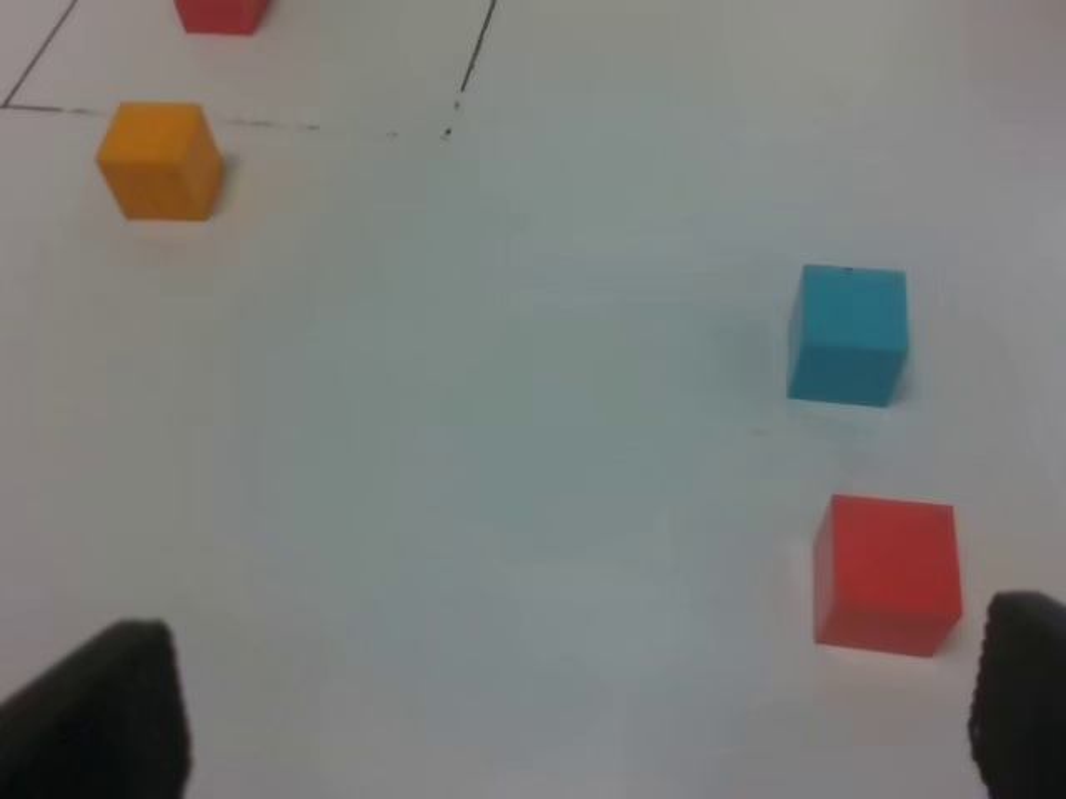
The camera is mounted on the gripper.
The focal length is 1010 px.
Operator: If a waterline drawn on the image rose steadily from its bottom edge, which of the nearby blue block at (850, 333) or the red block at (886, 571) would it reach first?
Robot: the red block
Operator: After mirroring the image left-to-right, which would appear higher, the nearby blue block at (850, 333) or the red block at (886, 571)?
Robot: the nearby blue block
